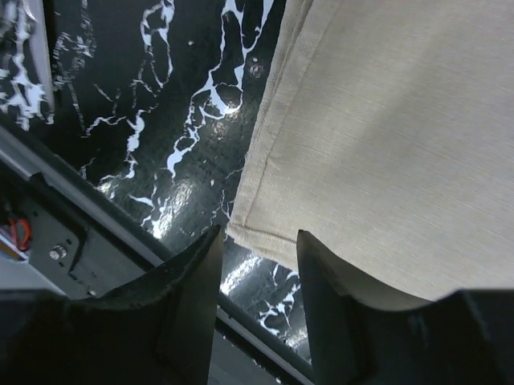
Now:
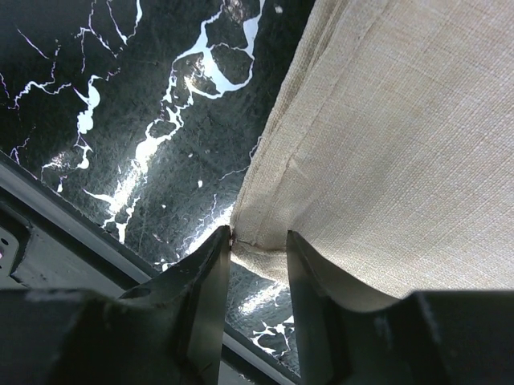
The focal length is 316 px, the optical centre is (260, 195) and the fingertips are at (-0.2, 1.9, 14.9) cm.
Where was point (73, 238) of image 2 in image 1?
[118, 238]
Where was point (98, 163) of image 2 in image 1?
[140, 172]
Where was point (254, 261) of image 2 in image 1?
[245, 238]
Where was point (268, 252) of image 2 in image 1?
[255, 231]
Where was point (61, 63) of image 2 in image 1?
[120, 103]
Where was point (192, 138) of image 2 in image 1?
[205, 148]
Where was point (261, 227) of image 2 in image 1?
[250, 211]
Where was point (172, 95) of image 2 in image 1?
[191, 119]
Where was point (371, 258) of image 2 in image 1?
[338, 232]
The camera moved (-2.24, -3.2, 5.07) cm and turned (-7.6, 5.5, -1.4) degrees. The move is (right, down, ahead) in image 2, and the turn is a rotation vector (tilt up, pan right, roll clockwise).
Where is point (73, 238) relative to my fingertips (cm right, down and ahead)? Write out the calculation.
Match in image 1: (118, 238)
Lens distortion: small
Corrected for the turn = (118, 238) rotated by (7.6, -5.5, 1.4) degrees = (81, 193)
Parallax in y = 193 - 238 = -45 px
Pixels from centre = 193 - 195 = -2 px
Depth = (focal length * move down - pixels from centre * move ahead) / parallax = (316 * (-3.2) - (-2) * 5.07) / (-45) = (-1011.2 - (-10.14)) / (-45) = -1001.06 / (-45) = 22.2 cm
Right of the camera ≈ -13.3 cm
Down from the camera ≈ 3.0 cm
Offset = (right, down, depth) - fingertips = (-13.3, 3.0, 22.2) - (-0.2, 1.9, 14.9) = (-13.1, 1.1, 7.3) cm
Would the fingertips close on that exact spot? no
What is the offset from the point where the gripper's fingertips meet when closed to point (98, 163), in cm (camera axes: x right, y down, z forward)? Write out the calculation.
Match in image 1: (140, 172)
Lens distortion: small
Corrected for the turn = (140, 172) rotated by (7.6, -5.5, 1.4) degrees = (102, 124)
Parallax in y = 124 - 163 = -39 px
Pixels from centre = 124 - 195 = -71 px
Depth = (focal length * move down - pixels from centre * move ahead) / parallax = (316 * (-3.2) - (-71) * 5.07) / (-39) = (-1011.2 - (-359.97)) / (-39) = -651.23 / (-39) = 16.7 cm
Right of the camera = (x - centre x) * depth / focal length = (98 - 260) * 16.7 / 316 = -8.6 cm
Down from the camera = (y - centre y) * depth / focal length = (163 - 195) * 16.7 / 316 = -1.7 cm
Offset = (right, down, depth) - fingertips = (-8.6, -1.7, 16.7) - (-0.2, 1.9, 14.9) = (-8.4, -3.6, 1.8) cm
Would the fingertips close on that exact spot? no
